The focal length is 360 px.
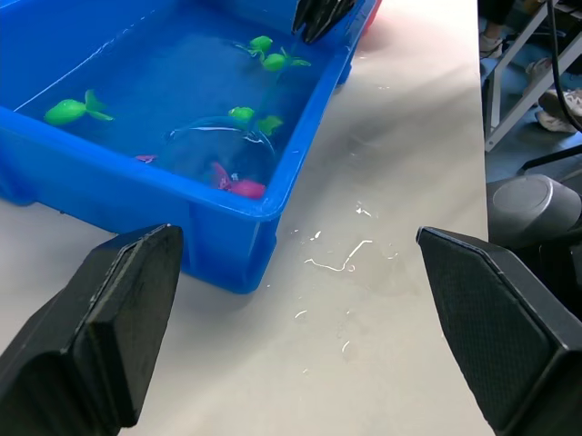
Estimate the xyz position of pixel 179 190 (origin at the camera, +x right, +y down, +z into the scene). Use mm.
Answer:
(-45, -11, 148)

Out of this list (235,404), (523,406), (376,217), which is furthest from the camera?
(376,217)

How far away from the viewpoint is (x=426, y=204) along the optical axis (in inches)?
11.27

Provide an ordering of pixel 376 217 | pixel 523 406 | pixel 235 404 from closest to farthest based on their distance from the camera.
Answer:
pixel 523 406 → pixel 235 404 → pixel 376 217

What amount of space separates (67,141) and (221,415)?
0.14 m

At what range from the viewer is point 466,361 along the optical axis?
7.6 cm

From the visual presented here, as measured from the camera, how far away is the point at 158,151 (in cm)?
24.4

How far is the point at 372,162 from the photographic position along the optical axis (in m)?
0.31

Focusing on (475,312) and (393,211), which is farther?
(393,211)

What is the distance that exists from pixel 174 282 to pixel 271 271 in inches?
5.25

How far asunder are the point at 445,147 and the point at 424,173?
5.2 cm

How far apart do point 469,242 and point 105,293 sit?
7.6 cm

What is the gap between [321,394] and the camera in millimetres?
186

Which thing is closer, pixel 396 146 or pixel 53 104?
pixel 53 104

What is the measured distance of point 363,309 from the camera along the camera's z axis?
0.723 feet

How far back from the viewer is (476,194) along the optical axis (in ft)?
1.00

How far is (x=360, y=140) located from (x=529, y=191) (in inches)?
8.40

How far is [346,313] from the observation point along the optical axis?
217 millimetres

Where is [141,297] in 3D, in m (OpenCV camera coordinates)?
(-0.029, 0.016, 0.069)

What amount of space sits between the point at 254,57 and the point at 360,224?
7.27 inches

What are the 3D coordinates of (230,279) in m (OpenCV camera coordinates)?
(-0.033, 0.034, 0.199)

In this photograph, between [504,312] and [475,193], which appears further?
[475,193]

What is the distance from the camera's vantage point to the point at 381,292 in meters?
0.23
